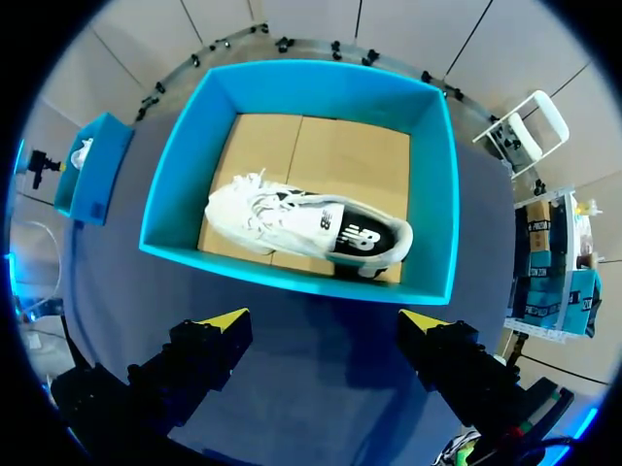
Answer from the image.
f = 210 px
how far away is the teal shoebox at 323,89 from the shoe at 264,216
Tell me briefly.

About 226 mm.

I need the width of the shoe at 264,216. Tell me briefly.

Looks like 72 mm.

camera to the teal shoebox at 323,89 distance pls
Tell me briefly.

Roughly 267 mm.

